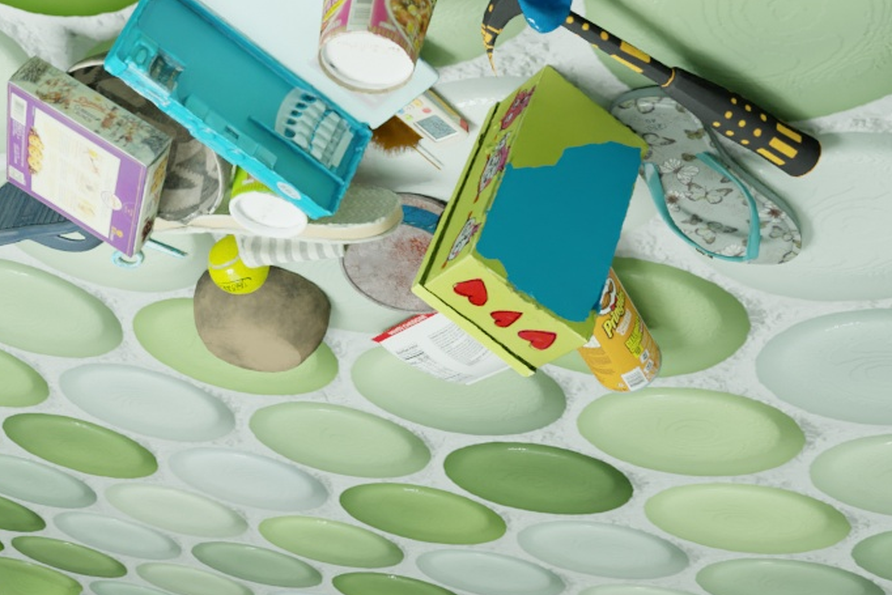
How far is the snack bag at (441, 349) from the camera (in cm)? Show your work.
Edge pixels: (374, 338), (509, 367)
Actual size parallel to the image plane: about 15.8 cm
Apparent size = sqrt((509 - 374)^2 + (367 - 338)^2) = 138 px
Focal length: about 1200 px
Depth = focal length * actual size / apparent size = 1200 * 15.8 / 138 = 137.4 cm
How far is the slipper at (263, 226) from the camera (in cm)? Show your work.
Edge pixels: (156, 234), (402, 221)
Actual size parallel to the image plane: about 23.8 cm
Apparent size = sqrt((402 - 156)^2 + (234 - 221)^2) = 246 px
Depth = focal length * actual size / apparent size = 1200 * 23.8 / 246 = 116.1 cm
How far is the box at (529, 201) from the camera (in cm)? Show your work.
Edge pixels: (591, 99), (480, 343)
Actual size parallel to the image plane: about 21.0 cm
Apparent size = sqrt((591 - 480)^2 + (343 - 99)^2) = 268 px
Depth = focal length * actual size / apparent size = 1200 * 21.0 / 268 = 94.0 cm
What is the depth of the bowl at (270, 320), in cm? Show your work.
Edge pixels: (193, 319), (329, 319)
Actual size parallel to the image plane: about 15.8 cm
Apparent size = 329 - 193 = 136 px
Depth = focal length * actual size / apparent size = 1200 * 15.8 / 136 = 139.4 cm
